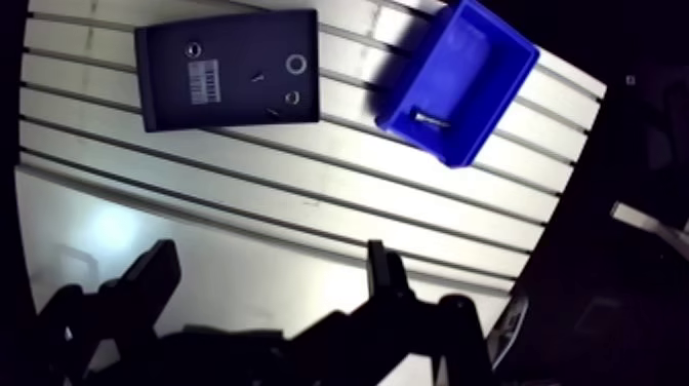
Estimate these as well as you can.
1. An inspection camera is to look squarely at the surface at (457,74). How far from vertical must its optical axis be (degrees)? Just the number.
2
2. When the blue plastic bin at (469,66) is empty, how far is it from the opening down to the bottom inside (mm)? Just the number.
75
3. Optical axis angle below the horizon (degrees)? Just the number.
68
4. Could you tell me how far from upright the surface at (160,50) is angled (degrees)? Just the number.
89
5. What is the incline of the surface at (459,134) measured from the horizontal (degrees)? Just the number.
83
